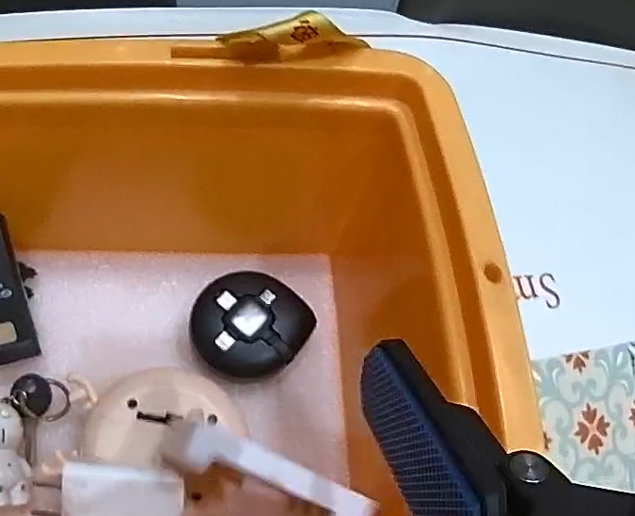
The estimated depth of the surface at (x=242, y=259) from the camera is 0.309 metres.
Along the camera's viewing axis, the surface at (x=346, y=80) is 0.215 metres out.
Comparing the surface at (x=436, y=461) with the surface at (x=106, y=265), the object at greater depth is the surface at (x=106, y=265).
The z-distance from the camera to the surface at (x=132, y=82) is 0.198 metres.
